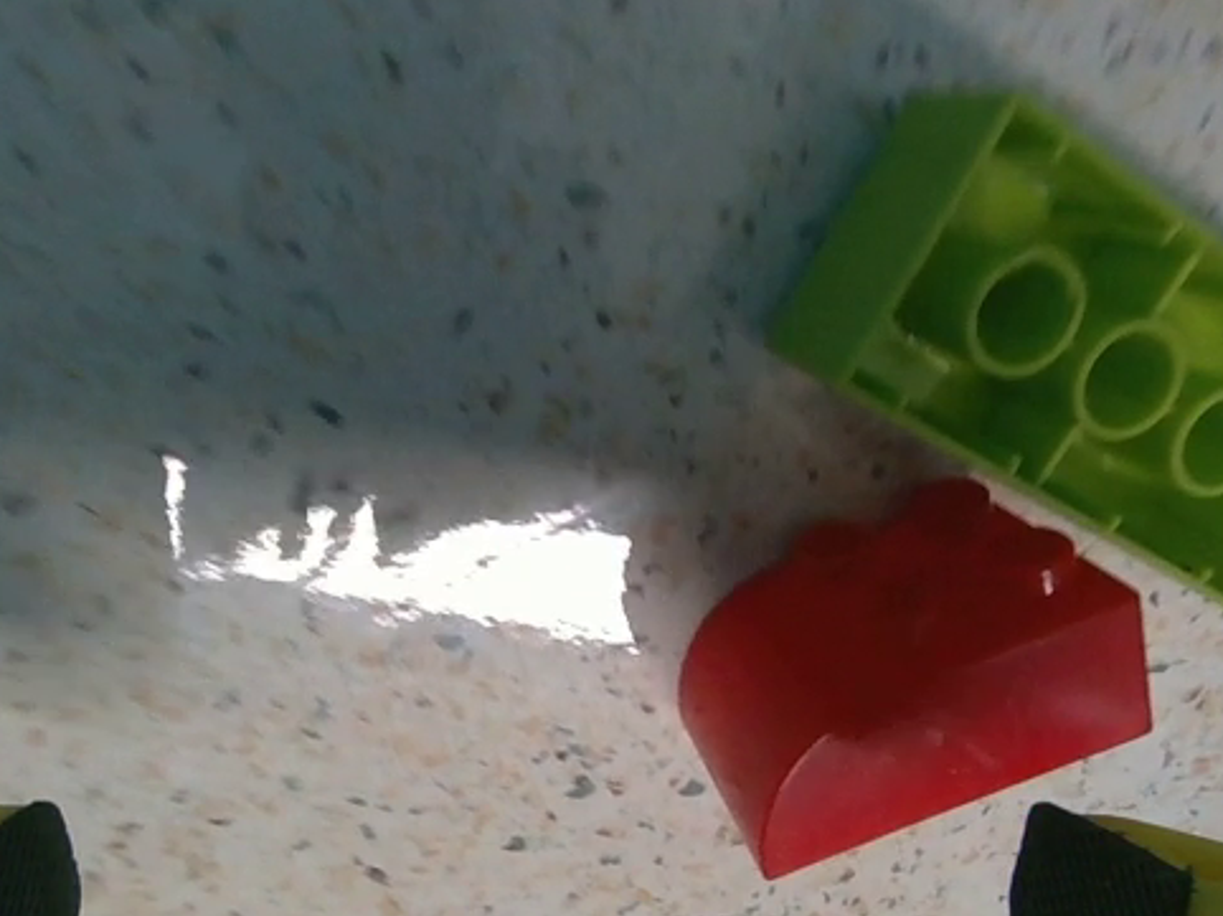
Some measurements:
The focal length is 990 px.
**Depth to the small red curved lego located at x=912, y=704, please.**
10.4 centimeters

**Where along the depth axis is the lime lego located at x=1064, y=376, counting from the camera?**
10.6 centimeters

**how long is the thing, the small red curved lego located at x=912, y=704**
5.2 centimeters

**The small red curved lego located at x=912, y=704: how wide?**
3.6 centimeters

